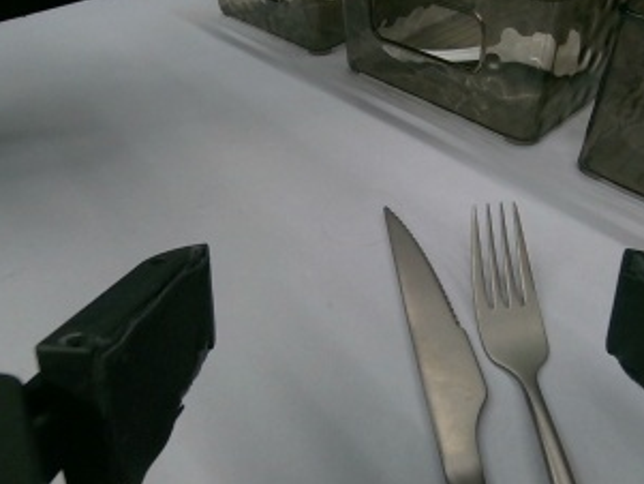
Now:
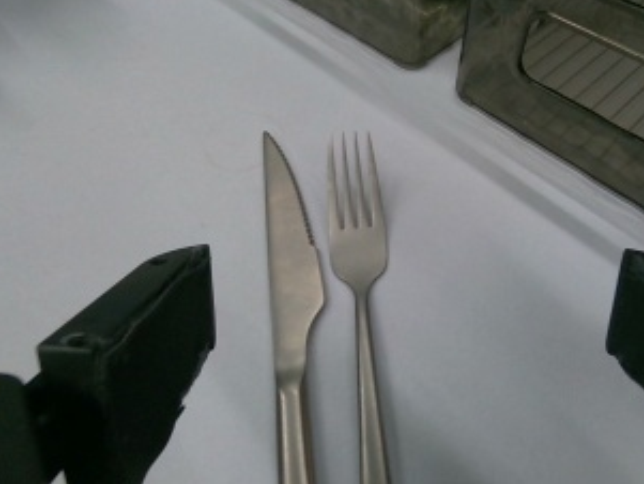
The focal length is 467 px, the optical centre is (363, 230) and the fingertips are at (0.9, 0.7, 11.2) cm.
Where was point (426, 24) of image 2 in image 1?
[544, 101]
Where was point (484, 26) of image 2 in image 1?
[625, 98]
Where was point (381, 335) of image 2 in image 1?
[564, 434]
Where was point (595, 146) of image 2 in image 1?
out of view
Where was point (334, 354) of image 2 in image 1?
[512, 457]
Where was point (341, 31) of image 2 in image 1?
[445, 111]
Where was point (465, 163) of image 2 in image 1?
[609, 238]
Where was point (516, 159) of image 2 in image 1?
out of view
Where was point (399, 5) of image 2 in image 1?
[515, 84]
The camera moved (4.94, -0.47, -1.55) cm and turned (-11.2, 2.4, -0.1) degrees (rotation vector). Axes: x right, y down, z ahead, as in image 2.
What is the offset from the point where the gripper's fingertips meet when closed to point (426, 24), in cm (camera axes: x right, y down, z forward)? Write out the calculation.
In image 1: (544, 101)
Lens distortion: small
With the camera's turn undone = (544, 101) rotated by (11.2, -2.4, 0.1) degrees = (535, -1)
Disparity in x = 535 - 426 = 109 px
Pixels from centre = 535 - 363 = 172 px
Depth = (focal length * move right - pixels from centre * move ahead) / disparity = (467 * 4.94 - 172 * (-1.55)) / 109 = (2306.98 - (-266.6)) / 109 = 2573.58 / 109 = 23.6 cm
Right of the camera = (x - centre x) * depth / focal length = (426 - 363) * 23.6 / 467 = 3.2 cm
Down from the camera = (y - centre y) * depth / focal length = (24 - 230) * 23.6 / 467 = -10.4 cm
From the fingertips = (right, down, depth) - fingertips = (3.2, -10.4, 23.6) - (0.9, 0.7, 11.2) = (2.3, -11.1, 12.4) cm
Between the fingers? no
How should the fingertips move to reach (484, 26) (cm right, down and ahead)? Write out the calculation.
In image 1: (625, 98)
Lens distortion: small
With the camera's turn undone = (625, 98) rotated by (11.2, -2.4, 0.1) degrees = (619, -3)
Disparity in x = 619 - 484 = 135 px
Pixels from centre = 619 - 363 = 256 px
Depth = (focal length * move right - pixels from centre * move ahead) / disparity = (467 * 4.94 - 256 * (-1.55)) / 135 = (2306.98 - (-396.8)) / 135 = 2703.78 / 135 = 20.0 cm
Right of the camera = (x - centre x) * depth / focal length = (484 - 363) * 20.0 / 467 = 5.2 cm
Down from the camera = (y - centre y) * depth / focal length = (26 - 230) * 20.0 / 467 = -8.7 cm
From the fingertips = (right, down, depth) - fingertips = (5.2, -8.7, 20.0) - (0.9, 0.7, 11.2) = (4.3, -9.4, 8.8) cm
Between the fingers? no
